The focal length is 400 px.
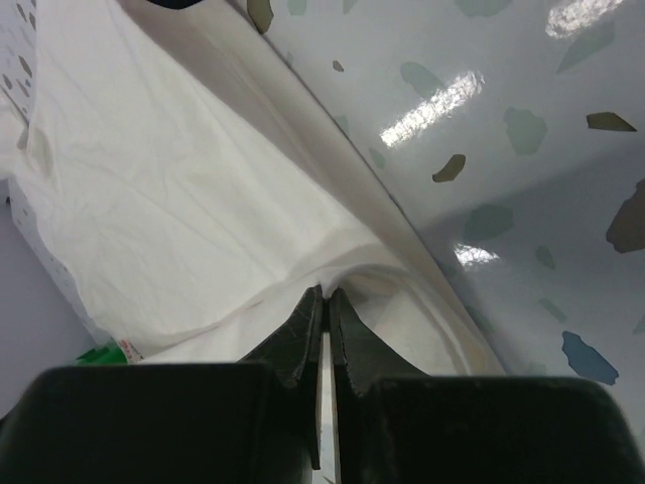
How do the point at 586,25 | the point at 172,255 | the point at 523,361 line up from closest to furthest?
the point at 586,25 < the point at 523,361 < the point at 172,255

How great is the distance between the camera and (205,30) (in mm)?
172

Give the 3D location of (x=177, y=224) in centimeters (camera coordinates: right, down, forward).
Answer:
(-10.8, -1.7, 28.0)

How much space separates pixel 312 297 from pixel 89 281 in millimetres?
541

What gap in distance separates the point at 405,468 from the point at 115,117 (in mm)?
301

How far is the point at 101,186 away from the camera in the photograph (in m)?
0.343

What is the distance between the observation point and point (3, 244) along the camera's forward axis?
783mm

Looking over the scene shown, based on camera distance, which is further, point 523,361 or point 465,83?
point 523,361

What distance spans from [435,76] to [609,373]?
0.362 ft

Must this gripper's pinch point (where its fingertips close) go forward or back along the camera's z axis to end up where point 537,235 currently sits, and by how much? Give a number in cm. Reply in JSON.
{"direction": "back", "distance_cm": 2.7}

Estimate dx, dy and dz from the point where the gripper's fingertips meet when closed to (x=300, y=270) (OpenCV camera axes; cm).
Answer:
(-1.4, -0.6, 5.9)

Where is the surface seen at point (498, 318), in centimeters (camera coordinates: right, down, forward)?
(6.2, 2.6, 14.5)

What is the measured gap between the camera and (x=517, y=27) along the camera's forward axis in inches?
3.95

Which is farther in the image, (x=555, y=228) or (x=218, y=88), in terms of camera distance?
(x=218, y=88)

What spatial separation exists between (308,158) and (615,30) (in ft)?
0.356

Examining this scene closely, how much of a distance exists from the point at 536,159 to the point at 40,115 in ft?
1.356

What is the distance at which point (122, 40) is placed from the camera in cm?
21.8

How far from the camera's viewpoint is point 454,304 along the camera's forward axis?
154mm

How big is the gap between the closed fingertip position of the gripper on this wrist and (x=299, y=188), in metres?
0.055

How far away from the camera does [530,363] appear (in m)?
0.146

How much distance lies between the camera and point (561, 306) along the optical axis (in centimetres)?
12.7

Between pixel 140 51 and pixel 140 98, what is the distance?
32 millimetres

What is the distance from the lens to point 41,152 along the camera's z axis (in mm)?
403

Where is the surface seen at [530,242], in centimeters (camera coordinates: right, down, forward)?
(6.3, -0.2, 12.4)

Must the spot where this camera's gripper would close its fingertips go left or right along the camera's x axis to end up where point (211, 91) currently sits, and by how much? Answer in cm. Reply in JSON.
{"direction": "left", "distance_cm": 5.3}

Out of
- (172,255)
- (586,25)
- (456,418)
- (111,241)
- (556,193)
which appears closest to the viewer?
(456,418)

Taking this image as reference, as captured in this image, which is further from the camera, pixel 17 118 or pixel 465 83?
pixel 17 118
